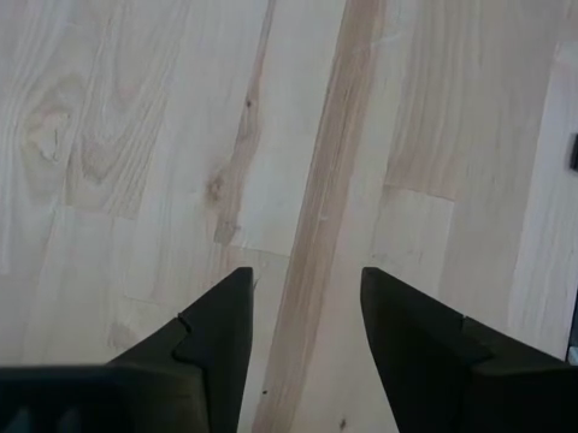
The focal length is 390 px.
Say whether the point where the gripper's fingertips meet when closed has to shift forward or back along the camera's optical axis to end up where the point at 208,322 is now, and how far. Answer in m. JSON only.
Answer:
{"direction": "back", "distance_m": 0.038}

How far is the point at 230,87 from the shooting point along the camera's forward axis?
0.772 ft

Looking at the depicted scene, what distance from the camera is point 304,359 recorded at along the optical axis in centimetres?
23.2

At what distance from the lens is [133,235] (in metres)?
0.225

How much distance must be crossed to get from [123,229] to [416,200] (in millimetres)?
177

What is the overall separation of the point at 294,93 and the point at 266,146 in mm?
37

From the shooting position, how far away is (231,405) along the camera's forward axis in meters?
0.077

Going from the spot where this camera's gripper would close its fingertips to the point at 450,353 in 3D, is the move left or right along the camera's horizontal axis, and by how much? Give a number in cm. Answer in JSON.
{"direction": "right", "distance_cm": 2.0}

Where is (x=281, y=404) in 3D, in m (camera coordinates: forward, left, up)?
(0.229, 0.005, -0.112)

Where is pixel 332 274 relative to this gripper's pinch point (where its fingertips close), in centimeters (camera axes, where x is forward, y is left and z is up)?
(12.7, -2.0, -1.5)

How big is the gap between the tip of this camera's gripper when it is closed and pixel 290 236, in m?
0.125

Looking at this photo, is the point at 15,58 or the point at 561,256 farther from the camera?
the point at 561,256

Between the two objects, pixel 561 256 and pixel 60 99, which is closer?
pixel 60 99

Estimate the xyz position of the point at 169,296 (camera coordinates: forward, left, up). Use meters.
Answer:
(0.226, 0.070, -0.047)

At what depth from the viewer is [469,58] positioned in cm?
25.2

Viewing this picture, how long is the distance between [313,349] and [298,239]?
66 millimetres

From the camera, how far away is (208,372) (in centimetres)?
6.0

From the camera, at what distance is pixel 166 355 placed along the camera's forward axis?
0.196ft

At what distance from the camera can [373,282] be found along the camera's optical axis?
0.098 meters

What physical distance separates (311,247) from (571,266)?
16.9 cm

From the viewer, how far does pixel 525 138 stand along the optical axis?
254mm

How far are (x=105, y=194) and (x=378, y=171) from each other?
165 mm

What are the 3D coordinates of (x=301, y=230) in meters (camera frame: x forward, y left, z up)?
(0.236, -0.007, -0.008)

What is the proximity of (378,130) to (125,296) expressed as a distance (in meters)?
0.182
